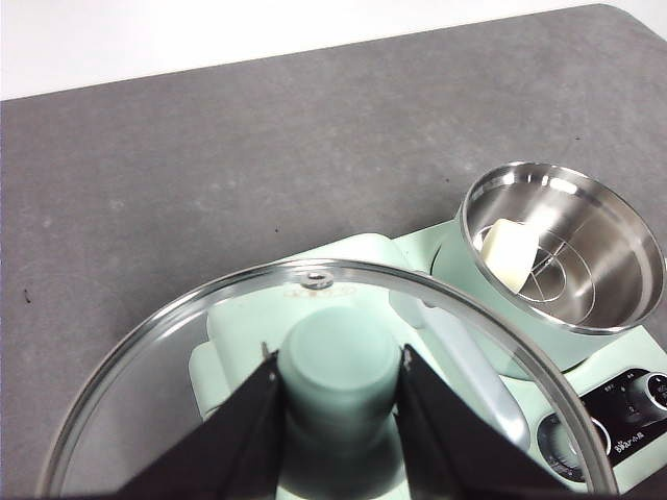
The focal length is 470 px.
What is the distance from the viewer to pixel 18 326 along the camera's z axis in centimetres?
40.3

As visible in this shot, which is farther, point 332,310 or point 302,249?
point 302,249

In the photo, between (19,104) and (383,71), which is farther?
(383,71)

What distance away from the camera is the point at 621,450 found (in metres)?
0.352

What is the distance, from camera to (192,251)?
0.472m

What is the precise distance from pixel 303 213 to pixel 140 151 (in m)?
0.201

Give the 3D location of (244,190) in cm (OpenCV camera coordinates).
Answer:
(-10.8, -6.7, 52.6)

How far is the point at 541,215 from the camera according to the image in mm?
417

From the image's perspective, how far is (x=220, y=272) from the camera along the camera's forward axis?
461 millimetres

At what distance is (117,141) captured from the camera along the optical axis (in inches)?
21.31

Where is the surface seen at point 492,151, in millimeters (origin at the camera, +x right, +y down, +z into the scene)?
(196, -129, 617)

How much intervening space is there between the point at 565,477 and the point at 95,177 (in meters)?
0.510

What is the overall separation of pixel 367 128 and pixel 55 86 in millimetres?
382

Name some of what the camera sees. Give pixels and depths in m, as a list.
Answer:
- lid (314,386): 0.096 m
- block bun (508,253): 0.366 m
- steamer (563,245): 0.423 m

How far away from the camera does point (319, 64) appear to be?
0.677 m

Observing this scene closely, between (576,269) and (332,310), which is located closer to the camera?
(332,310)

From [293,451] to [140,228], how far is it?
0.424 meters

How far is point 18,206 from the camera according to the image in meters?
0.473
